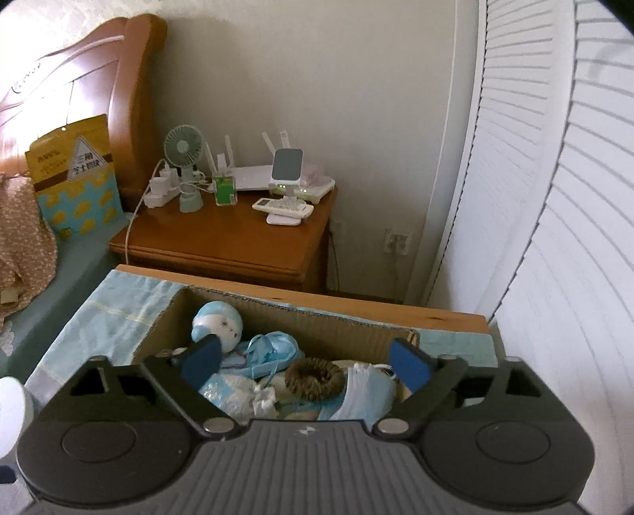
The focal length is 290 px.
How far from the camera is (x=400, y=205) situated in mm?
831

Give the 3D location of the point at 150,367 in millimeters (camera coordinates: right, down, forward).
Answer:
(-47, 29, 76)

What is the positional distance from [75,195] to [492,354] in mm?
935

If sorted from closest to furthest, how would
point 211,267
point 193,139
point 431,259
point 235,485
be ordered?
point 235,485 < point 211,267 < point 193,139 < point 431,259

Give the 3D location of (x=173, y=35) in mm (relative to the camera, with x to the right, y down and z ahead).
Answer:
(-405, -715, 604)

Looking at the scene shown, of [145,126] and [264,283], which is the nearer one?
[264,283]

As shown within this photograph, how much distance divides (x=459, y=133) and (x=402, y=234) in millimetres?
366

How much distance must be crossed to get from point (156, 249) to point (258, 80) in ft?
1.735

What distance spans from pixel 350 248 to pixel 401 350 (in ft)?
2.761

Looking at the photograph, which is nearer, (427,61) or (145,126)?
(427,61)

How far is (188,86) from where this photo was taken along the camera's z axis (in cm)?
71.0

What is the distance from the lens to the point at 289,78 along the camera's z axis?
66.9 cm

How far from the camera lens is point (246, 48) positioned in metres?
0.627

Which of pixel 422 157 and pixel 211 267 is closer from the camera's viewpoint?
pixel 211 267

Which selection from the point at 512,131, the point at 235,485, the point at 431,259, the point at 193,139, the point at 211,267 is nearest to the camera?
the point at 235,485

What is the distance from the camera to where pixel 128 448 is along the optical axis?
0.040 metres

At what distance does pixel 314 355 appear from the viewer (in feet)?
0.915

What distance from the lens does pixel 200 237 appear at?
1.942 feet

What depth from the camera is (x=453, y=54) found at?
20.74 inches

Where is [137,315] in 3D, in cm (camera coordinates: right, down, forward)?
(-22.4, 5.8, 34.0)

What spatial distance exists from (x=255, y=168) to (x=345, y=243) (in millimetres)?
371

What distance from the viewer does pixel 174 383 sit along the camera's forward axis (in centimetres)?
7.0

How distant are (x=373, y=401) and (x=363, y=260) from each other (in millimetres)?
790
